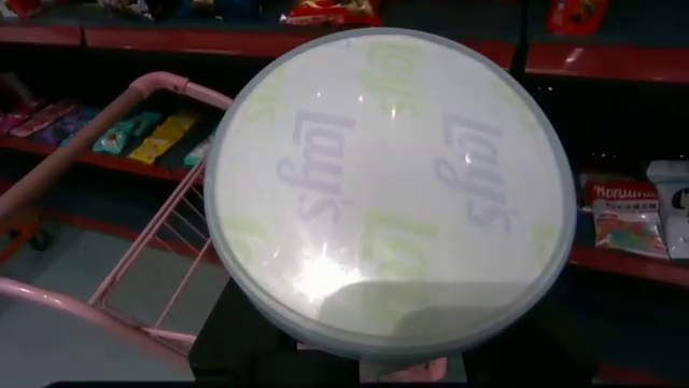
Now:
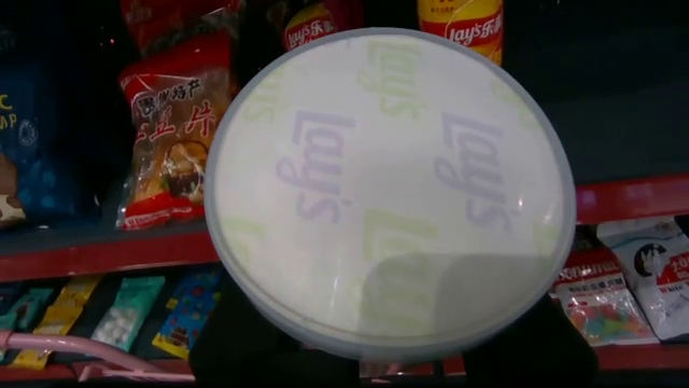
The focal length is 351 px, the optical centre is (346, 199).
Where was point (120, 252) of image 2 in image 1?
[282, 40]
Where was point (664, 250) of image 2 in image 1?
out of view
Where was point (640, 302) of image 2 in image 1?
[664, 227]
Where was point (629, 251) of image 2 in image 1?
[671, 189]
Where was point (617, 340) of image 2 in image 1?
[633, 249]
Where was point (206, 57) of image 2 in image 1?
out of view
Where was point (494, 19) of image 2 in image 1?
out of view
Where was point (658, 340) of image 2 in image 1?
[669, 257]
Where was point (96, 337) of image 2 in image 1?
[196, 152]
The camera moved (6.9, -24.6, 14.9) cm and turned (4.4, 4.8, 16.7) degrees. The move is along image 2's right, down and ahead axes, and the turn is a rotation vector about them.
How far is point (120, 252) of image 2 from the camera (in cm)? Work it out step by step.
In image 1: (282, 40)
Lens distortion: small
Without the rotation = (282, 40) rotated by (-4.4, -4.8, -16.7) degrees = (214, 97)
Shift in y = 97 - 252 = -155 px
Pixels from centre = 97 - 199 = -102 px
Depth = (focal length × move down - pixels from centre × move ahead) / shift = (351 × (-24.6) - (-102) × 14.9) / (-155) = (-8634.6 - (-1519.8)) / (-155) = -7114.8 / (-155) = 45.9 cm
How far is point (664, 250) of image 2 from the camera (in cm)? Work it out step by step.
In image 1: out of view, so can't triangulate
Depth ≈ 63.0 cm
